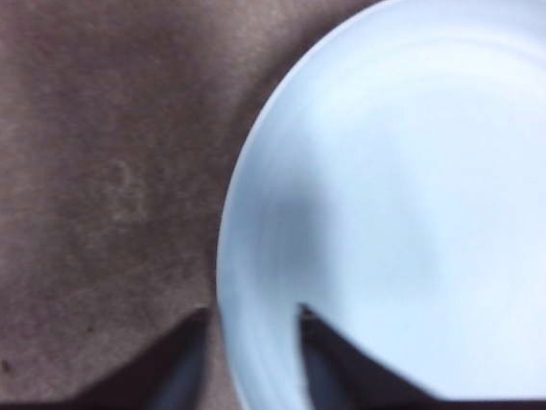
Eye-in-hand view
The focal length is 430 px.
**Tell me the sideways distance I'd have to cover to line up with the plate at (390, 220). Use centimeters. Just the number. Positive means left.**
-5.3

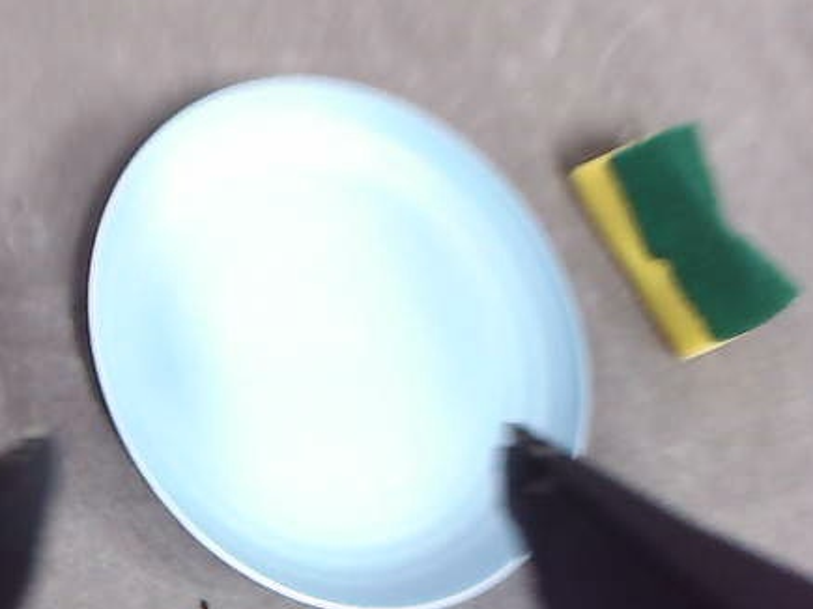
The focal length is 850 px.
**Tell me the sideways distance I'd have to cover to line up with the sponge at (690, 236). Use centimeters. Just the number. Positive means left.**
-19.2

